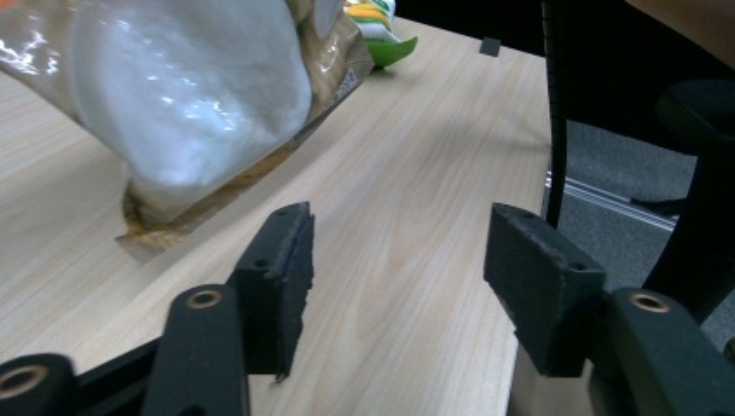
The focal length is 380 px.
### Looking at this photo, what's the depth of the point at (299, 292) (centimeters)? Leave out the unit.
8

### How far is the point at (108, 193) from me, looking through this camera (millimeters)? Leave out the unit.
216

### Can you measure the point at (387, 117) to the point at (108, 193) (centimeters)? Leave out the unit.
20

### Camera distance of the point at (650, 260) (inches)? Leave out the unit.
43

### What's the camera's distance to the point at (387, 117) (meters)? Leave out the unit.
0.30

